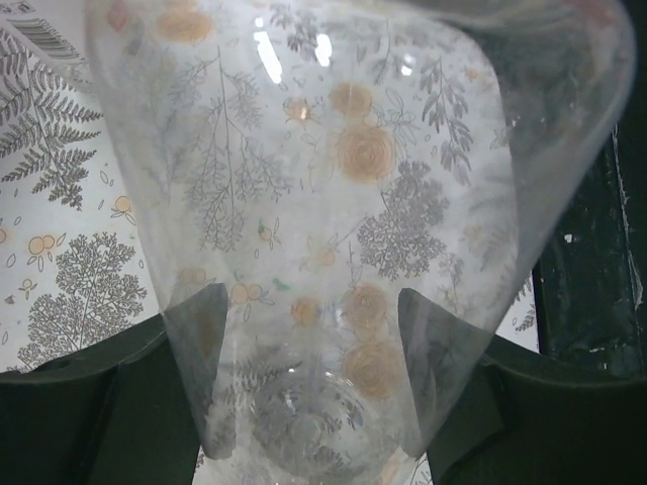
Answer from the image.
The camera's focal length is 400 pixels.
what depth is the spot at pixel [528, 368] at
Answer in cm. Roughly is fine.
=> It's 7 centimetres away.
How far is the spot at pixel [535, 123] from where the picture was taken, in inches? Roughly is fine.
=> Around 11 inches.
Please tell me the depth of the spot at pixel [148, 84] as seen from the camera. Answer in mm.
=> It's 251 millimetres away.
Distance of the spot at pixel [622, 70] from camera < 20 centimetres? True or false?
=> false
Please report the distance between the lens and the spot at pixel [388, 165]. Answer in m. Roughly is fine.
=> Somewhere near 0.26 metres.
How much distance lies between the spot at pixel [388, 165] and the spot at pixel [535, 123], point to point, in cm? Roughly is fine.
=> 11 centimetres
